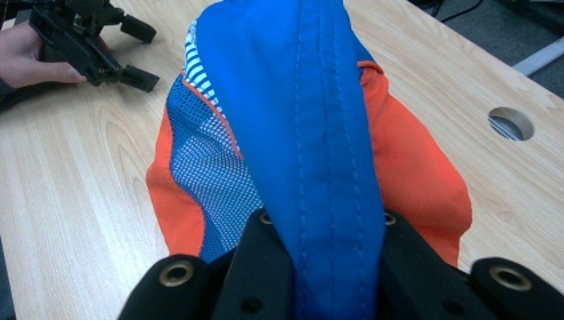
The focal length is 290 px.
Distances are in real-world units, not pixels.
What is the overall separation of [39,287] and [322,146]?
1.009 ft

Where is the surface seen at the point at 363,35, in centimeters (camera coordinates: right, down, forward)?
(11.9, -17.9, 41.6)

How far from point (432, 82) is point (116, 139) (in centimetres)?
39.5

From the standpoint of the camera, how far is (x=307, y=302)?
0.214 ft

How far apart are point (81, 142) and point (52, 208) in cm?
8.0

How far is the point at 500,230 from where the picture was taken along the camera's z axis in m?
0.277

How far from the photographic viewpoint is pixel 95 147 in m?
0.324

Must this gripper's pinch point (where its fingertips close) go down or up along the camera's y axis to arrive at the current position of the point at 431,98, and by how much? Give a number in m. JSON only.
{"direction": "up", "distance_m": 0.083}

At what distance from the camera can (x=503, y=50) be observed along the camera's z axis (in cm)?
133.8

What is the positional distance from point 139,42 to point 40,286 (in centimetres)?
32.3

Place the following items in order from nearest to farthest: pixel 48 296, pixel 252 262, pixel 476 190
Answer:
1. pixel 252 262
2. pixel 48 296
3. pixel 476 190

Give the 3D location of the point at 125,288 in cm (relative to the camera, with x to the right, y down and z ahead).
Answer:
(-13.6, 11.3, 25.1)

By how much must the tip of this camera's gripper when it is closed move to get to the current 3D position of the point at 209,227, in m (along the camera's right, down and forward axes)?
(-0.041, 0.023, 0.015)

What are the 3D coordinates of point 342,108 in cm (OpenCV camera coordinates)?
(1.6, -1.3, 7.6)

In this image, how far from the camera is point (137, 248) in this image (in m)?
0.268

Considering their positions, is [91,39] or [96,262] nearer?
[96,262]

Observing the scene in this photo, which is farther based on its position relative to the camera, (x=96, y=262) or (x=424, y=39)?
(x=424, y=39)

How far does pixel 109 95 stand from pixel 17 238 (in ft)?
0.598

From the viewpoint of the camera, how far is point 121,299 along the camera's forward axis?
9.72 inches

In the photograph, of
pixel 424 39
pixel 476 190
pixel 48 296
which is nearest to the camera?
pixel 48 296

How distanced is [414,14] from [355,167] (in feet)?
1.547

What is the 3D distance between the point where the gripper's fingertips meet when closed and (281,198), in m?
0.042

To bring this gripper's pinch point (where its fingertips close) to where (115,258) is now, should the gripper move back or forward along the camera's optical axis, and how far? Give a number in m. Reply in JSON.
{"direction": "forward", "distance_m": 0.152}

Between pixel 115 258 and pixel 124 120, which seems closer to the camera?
pixel 115 258

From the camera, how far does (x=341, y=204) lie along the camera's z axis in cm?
6.8

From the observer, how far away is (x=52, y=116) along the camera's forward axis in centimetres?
34.5

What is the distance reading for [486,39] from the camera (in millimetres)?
1374
